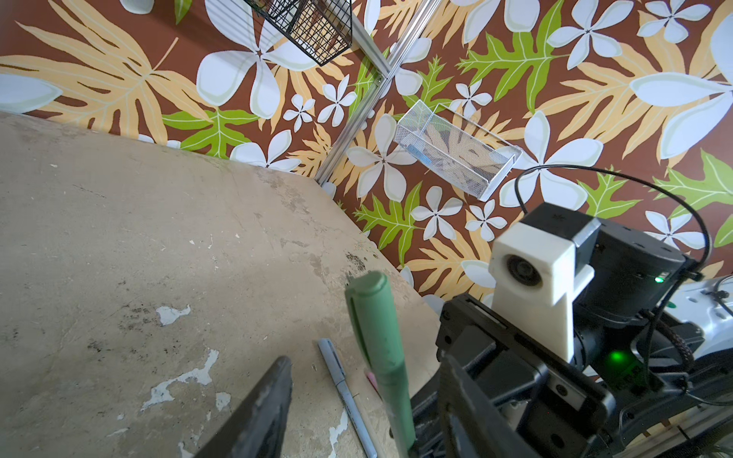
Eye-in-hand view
Q: Depth-wise, which is further back, the surface at (602, 187) or the surface at (83, 361)?
A: The surface at (602, 187)
Q: Say whether the surface at (215, 288) sits closer to the lens than the surface at (421, 145) does. Write 1 for yes and 0 for no.
A: 1
Q: camera to the surface at (212, 124) distance pls
Measure in mm. Roughly is fine.
A: Approx. 542 millimetres
Q: Say the depth of the surface at (278, 91). Measure in mm. Roughly is fine.
A: Approx. 600 millimetres
Q: Does the surface at (665, 384) lie beyond 90 millimetres of the camera? Write 1 for yes and 0 for no.
A: 1
